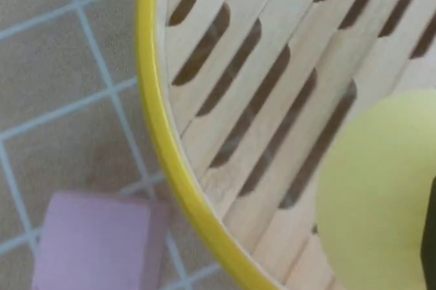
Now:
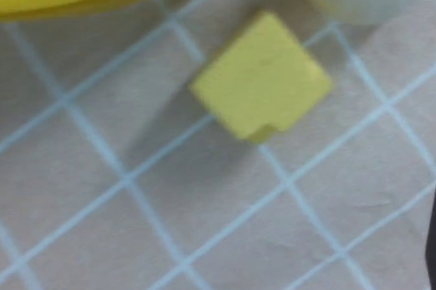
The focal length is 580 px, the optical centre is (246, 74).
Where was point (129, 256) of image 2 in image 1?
out of view
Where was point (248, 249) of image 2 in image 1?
out of view
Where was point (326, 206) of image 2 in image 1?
out of view
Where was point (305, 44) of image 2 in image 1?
out of view
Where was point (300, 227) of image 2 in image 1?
out of view
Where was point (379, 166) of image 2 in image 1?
out of view
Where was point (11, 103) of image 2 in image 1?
out of view
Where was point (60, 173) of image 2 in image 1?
out of view
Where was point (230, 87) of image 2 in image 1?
out of view
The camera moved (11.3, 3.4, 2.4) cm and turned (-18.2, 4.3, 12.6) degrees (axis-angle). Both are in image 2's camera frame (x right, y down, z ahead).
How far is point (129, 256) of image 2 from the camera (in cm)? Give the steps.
In image 1: out of view, so can't triangulate
Depth by eye ~ 23.0 cm
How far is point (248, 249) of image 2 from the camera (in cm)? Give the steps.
In image 1: out of view, so can't triangulate
Depth by eye ~ 23.4 cm
